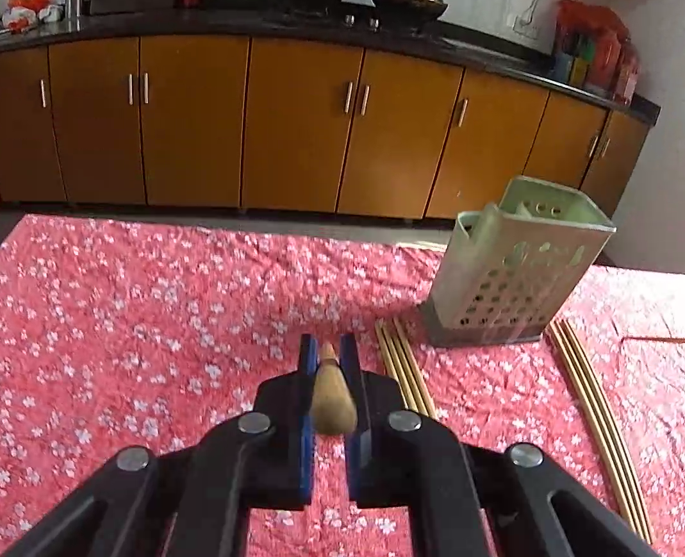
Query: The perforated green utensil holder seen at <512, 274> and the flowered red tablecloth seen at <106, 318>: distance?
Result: 33.3 cm
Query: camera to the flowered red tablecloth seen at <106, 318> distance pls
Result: 28.9 cm
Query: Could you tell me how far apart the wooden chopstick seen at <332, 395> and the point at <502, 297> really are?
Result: 25.8 cm
